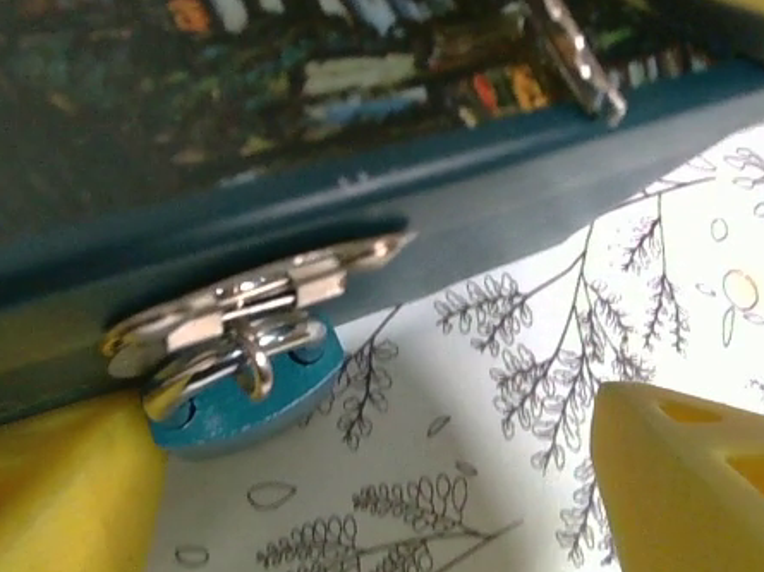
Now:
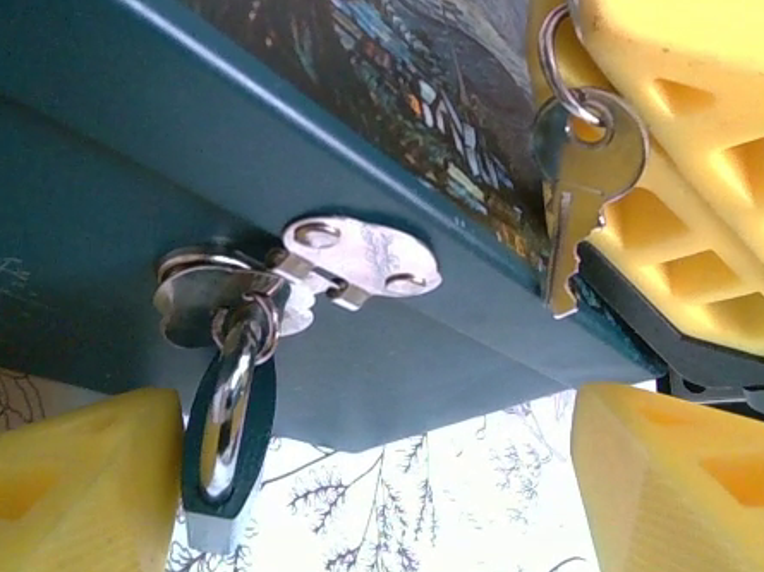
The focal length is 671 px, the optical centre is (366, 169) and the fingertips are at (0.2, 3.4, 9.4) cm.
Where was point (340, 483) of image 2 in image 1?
[516, 292]
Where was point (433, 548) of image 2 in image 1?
[679, 355]
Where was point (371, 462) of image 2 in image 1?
[568, 263]
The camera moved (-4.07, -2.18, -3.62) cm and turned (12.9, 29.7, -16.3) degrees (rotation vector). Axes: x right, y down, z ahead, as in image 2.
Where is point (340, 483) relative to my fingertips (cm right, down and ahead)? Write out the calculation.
In image 1: (516, 292)
Lens distortion: small
Corrected for the turn = (516, 292) rotated by (-12.9, -29.7, 16.3) degrees = (90, 456)
Shift in x = 90 - 340 = -250 px
Pixels from centre = 90 - 366 = -276 px
Depth = (focal length · move right - pixels from centre · move ahead) / shift = (671 · (-4.07) - (-276) · (-3.62)) / (-250) = (-2730.97 - 999.12) / (-250) = -3730.09 / (-250) = 14.9 cm
Right of the camera = (x - centre x) · depth / focal length = (340 - 366) · 14.9 / 671 = -0.6 cm
Down from the camera = (y - centre y) · depth / focal length = (483 - 169) · 14.9 / 671 = 7.0 cm
From the fingertips = (right, down, depth) - fingertips = (-0.6, 7.0, 14.9) - (0.2, 3.4, 9.4) = (-0.8, 3.6, 5.5) cm
Is that point where the fingertips would close? no
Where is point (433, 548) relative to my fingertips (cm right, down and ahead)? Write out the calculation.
In image 1: (679, 355)
Lens distortion: small
Corrected for the turn = (679, 355) rotated by (-12.9, -29.7, 16.3) degrees = (239, 545)
Shift in x = 239 - 433 = -194 px
Pixels from centre = 239 - 366 = -127 px
Depth = (focal length · move right - pixels from centre · move ahead) / shift = (671 · (-4.07) - (-127) · (-3.62)) / (-194) = (-2730.97 - 459.74) / (-194) = -3190.71 / (-194) = 16.4 cm
Right of the camera ≈ 1.7 cm
Down from the camera ≈ 9.4 cm
From the fingertips = (right, down, depth) - fingertips = (1.7, 9.4, 16.4) - (0.2, 3.4, 9.4) = (1.5, 6.0, 7.0) cm
Is that point where the fingertips would close? no
